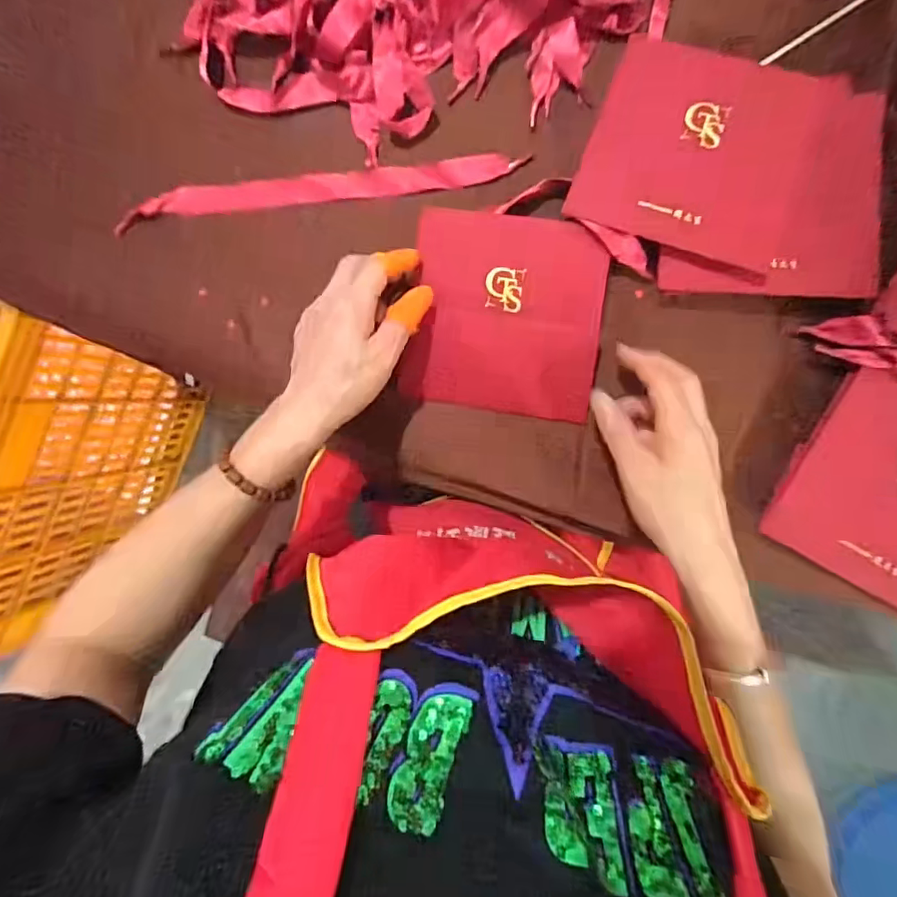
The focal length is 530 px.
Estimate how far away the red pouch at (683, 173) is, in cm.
36.2
